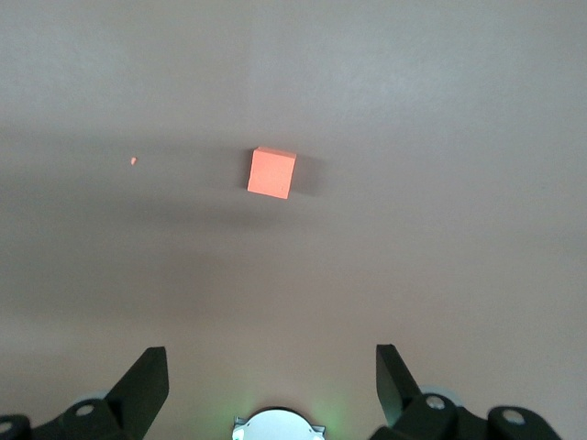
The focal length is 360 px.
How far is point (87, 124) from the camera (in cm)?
55.7
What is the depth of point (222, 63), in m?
0.523
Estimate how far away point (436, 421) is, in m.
0.096
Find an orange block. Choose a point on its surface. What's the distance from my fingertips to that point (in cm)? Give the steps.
Where the fingertips would meet: pixel (272, 350), depth ≈ 16.4 cm
Orange block: pixel (271, 169), depth ≈ 50.8 cm
Forward = object depth - fingertip depth = 50.8 - 16.4 = 34.4 cm
Right of the fingertips ≈ -2.3 cm
Down from the fingertips ≈ -13.4 cm
Total distance = √(forward² + right² + down²) = √(34.4² + (-2.3)² + (-13.4)²) = 37.0 cm
